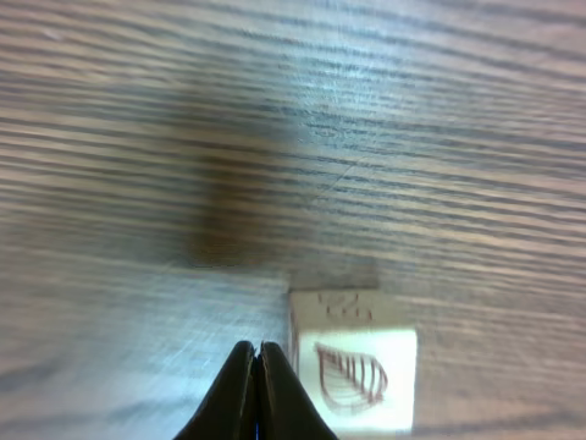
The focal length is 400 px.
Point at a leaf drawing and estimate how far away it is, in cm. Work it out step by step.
Pixel: (352, 374)
Endpoints: (320, 376), (385, 389)
Size in pixels = √((385 - 320)² + (389 - 376)²) = 66 px
True size ≈ 1.7 cm
Depth = focal length · true size / size in pixels = 400 · 1.7 / 66 = 10.3 cm
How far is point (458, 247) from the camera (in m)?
0.126
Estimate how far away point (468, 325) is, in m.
0.130
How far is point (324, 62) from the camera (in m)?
0.115
